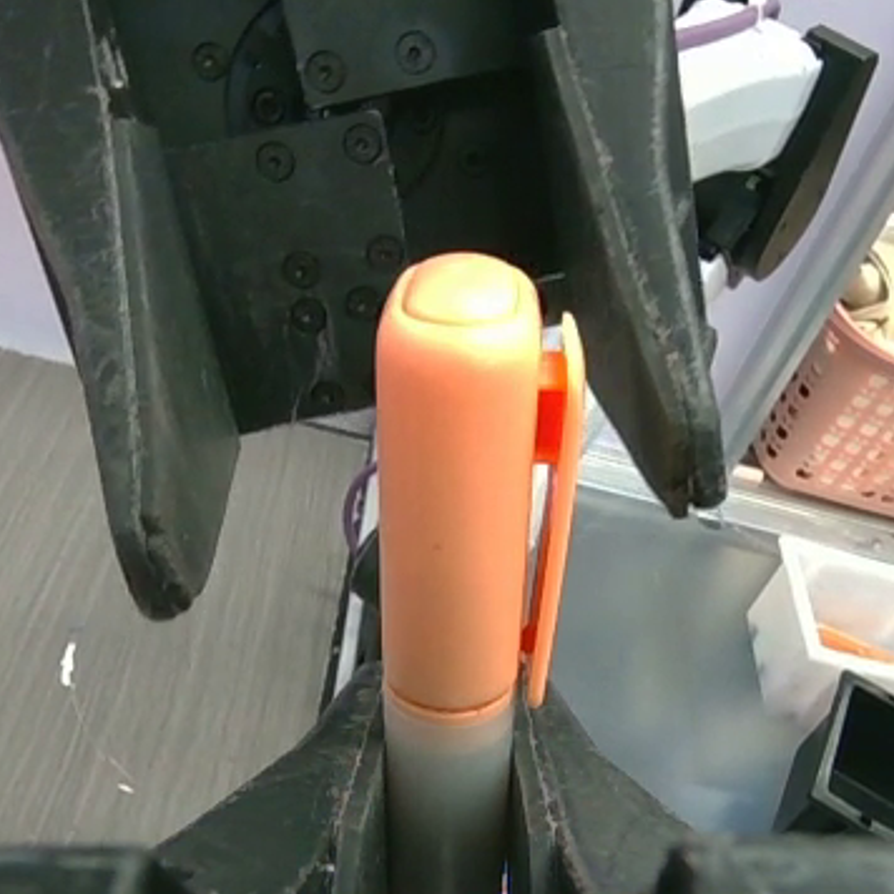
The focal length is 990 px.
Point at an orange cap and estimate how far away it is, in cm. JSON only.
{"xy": [475, 405], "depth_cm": 8.3}
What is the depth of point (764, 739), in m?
0.700
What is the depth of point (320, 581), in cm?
68.8
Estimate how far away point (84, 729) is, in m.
0.556
